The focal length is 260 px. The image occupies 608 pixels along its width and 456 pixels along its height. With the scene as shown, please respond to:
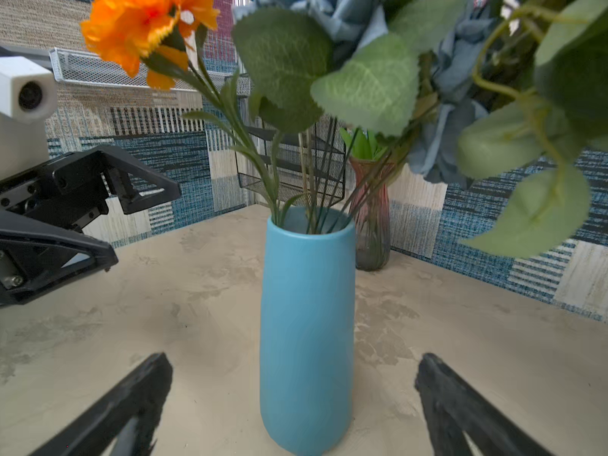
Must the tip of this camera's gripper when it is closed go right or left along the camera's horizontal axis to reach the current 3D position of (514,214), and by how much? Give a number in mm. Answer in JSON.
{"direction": "right", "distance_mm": 95}

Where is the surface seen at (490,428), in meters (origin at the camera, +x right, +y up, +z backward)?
(0.045, -0.046, -0.065)

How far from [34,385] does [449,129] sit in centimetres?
50.2

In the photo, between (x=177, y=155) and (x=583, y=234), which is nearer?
(x=583, y=234)

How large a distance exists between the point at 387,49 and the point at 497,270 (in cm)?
58.9

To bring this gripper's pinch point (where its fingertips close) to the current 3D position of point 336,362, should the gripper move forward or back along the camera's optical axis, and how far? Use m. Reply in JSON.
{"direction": "forward", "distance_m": 0.122}

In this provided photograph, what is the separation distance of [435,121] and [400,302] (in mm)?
367

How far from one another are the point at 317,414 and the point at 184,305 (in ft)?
1.00

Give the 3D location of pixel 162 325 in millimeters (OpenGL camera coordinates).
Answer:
(-225, -144, -397)

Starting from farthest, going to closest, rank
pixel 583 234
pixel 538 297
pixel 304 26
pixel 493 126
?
pixel 538 297
pixel 583 234
pixel 493 126
pixel 304 26

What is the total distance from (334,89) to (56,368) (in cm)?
46.3

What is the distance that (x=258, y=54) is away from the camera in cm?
10.9

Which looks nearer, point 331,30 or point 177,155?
point 331,30

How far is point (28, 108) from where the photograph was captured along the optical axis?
6.48 inches

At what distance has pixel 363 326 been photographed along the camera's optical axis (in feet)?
1.34

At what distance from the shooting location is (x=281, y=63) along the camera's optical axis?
0.362 ft

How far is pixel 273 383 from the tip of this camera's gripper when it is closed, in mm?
157

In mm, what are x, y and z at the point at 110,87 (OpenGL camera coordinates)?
(-446, 303, -566)

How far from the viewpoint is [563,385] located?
12.98 inches

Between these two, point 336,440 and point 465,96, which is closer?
point 465,96

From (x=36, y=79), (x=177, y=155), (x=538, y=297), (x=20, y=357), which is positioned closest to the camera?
(x=36, y=79)

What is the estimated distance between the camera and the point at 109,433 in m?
0.06

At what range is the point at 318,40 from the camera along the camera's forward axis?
4.18 inches

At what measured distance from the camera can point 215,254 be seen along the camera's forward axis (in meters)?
0.60

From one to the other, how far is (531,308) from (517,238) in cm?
47.6

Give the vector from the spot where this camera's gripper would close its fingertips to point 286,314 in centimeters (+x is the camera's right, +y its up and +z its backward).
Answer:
(-0.9, -1.3, -10.3)

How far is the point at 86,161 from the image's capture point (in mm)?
223
